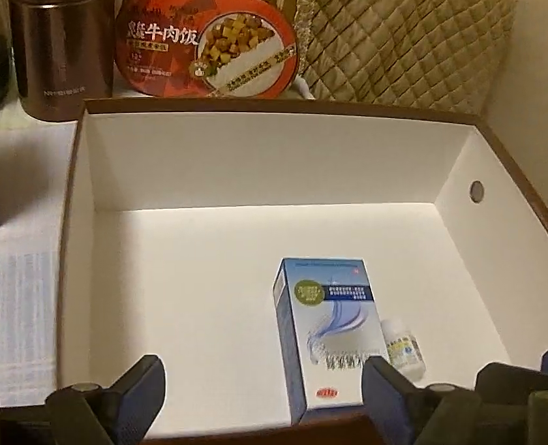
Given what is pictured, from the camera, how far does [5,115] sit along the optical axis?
1.561 ft

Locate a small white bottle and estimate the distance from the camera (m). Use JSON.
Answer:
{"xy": [402, 344], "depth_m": 0.339}

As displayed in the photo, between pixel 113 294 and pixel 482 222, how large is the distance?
32.4 centimetres

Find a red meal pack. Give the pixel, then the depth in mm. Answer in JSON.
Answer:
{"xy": [206, 42], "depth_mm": 504}

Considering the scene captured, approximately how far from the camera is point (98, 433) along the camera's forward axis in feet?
0.255

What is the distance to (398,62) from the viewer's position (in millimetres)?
687

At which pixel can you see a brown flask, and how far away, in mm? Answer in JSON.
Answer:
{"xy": [62, 28], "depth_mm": 420}

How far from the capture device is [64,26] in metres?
0.420

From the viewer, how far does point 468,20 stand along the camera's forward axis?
0.672m

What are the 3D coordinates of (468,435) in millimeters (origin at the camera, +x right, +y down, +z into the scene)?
(35, 38, 77)

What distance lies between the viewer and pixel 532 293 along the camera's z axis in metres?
0.352

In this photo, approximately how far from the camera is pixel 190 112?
1.154 feet

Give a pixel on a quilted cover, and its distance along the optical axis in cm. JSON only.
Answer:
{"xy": [402, 28], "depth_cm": 64.5}

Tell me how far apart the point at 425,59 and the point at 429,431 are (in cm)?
71.2

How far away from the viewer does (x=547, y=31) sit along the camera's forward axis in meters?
0.710

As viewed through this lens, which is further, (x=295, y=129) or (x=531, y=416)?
(x=295, y=129)

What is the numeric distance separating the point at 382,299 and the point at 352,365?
10.7cm

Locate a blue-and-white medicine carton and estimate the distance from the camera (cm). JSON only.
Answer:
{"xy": [327, 334], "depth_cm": 31.8}

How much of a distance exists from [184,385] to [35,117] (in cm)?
34.3

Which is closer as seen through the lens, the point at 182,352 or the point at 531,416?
the point at 531,416

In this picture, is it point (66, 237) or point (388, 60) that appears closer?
point (66, 237)

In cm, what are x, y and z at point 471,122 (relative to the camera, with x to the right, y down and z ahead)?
(18.1, -9.3, 41.6)
